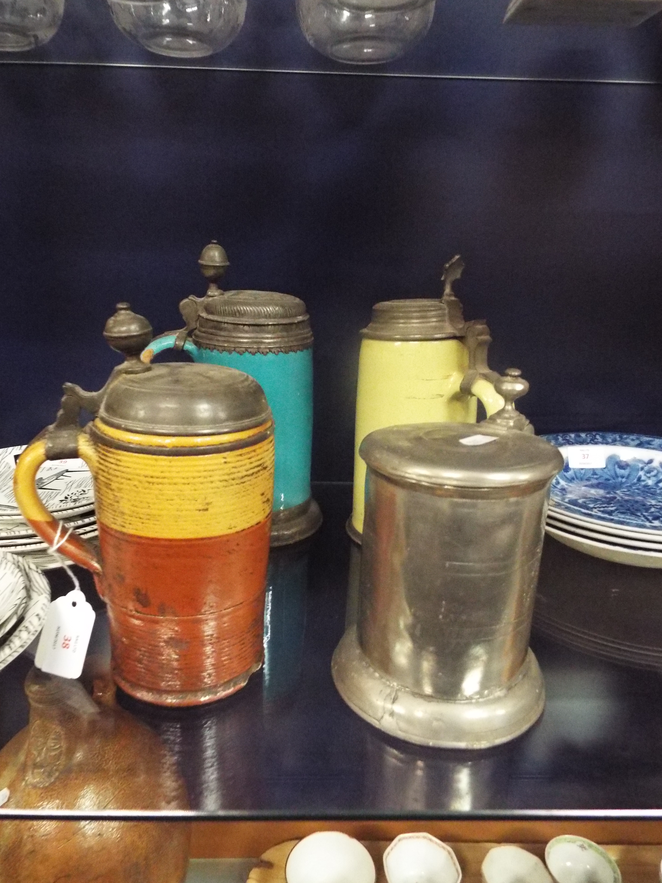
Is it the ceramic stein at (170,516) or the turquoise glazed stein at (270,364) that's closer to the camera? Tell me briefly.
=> The ceramic stein is nearer the lens.
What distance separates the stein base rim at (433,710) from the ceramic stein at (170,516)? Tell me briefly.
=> My estimate is 0.189m.
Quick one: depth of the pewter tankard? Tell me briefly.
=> Around 0.530m.
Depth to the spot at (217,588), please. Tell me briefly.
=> Roughly 0.556m from the viewpoint.
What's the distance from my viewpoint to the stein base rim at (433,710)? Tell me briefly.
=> Around 0.552m.
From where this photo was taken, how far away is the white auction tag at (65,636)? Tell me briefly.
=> I'd estimate 0.595m.
